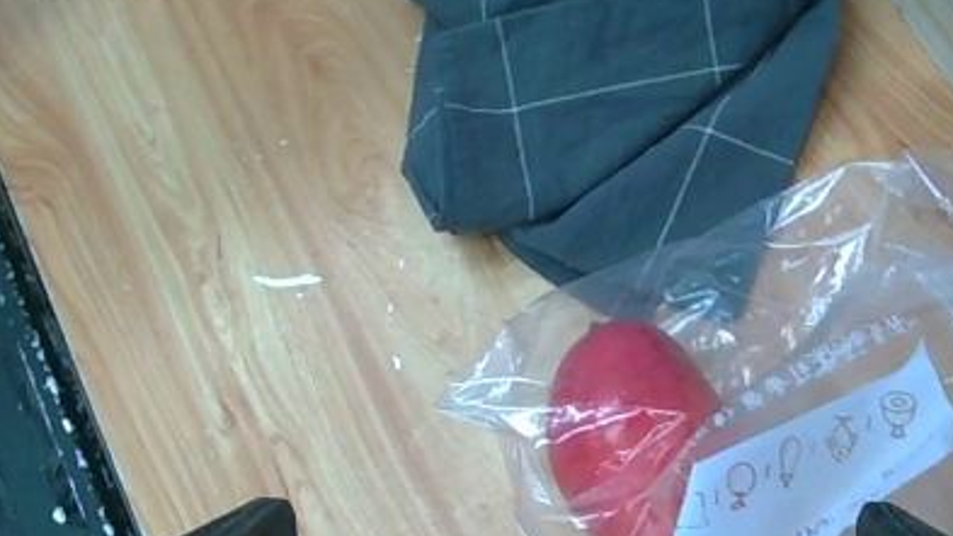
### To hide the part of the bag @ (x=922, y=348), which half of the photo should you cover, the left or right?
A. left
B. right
B

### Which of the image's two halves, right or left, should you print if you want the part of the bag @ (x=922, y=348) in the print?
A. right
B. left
A

